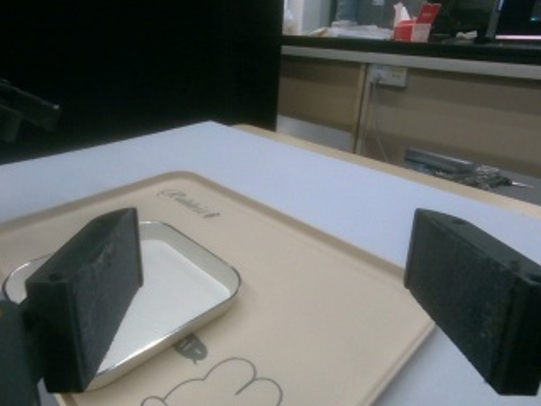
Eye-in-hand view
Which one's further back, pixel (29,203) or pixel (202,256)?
Pixel (29,203).
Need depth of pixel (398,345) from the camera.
It's 282 mm away.
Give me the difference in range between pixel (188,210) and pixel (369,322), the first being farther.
Approximately 152 mm.
